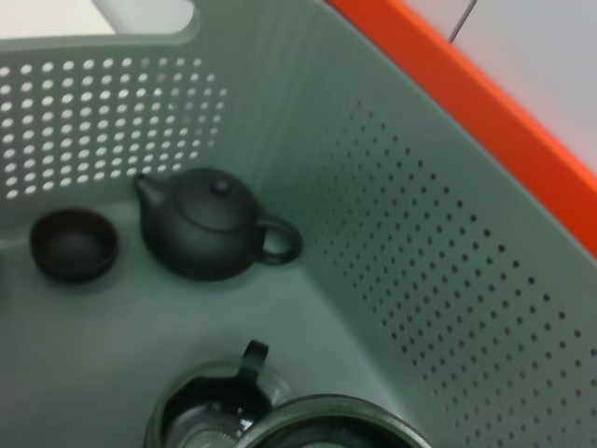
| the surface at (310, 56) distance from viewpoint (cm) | 34 |
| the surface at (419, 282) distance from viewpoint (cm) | 34 |
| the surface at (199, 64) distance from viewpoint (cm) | 33 |
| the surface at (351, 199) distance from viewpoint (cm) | 36 |
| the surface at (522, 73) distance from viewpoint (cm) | 27 |
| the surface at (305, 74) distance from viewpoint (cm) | 35 |
